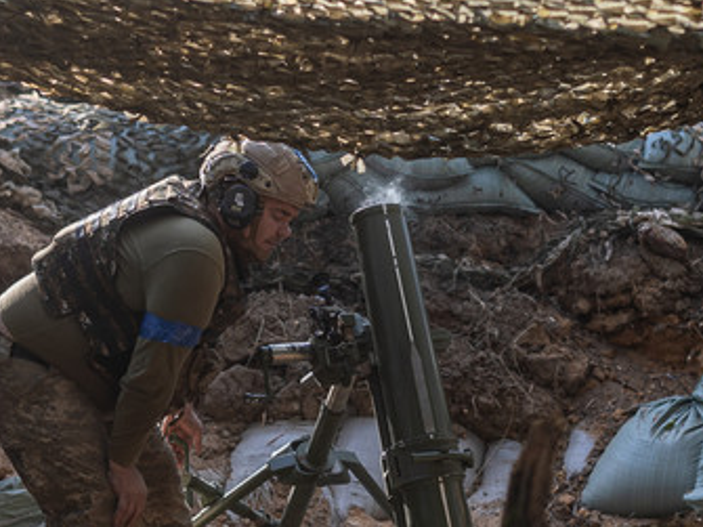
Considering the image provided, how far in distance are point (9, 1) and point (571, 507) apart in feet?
13.0

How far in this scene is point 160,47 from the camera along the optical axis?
119 inches

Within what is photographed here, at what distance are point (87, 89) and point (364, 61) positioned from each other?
754mm

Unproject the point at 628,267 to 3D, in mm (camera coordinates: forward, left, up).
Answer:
(7325, -1506, -33)

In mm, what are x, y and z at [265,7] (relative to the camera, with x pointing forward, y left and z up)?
(2779, 180, 523)

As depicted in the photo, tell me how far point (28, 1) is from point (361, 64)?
730 mm

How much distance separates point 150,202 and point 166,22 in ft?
4.17

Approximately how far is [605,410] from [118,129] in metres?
3.33

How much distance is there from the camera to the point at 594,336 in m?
7.36

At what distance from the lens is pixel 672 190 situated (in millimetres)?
7928

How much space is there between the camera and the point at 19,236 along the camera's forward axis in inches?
275

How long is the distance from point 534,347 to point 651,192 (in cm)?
135

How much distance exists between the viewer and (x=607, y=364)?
23.7 feet

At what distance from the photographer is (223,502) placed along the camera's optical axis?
5.44m

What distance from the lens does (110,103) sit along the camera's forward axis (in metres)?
3.36

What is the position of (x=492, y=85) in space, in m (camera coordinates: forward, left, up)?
(3.09, -0.32, 0.40)

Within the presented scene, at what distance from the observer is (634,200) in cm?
793

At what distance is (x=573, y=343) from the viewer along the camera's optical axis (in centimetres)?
729
